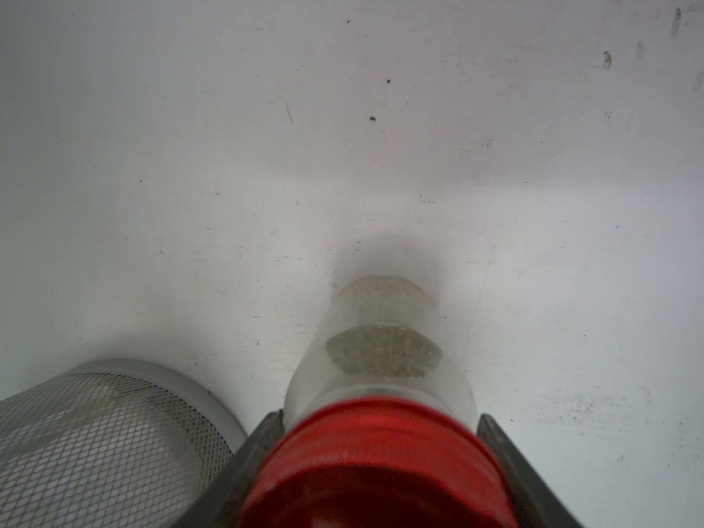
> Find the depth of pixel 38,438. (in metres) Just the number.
0.156
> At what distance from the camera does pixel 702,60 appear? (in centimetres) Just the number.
14.9
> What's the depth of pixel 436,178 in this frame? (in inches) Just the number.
7.0
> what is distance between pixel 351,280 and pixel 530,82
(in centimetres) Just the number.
15.4
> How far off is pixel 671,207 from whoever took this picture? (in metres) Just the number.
0.164
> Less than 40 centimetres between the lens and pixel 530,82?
Yes.
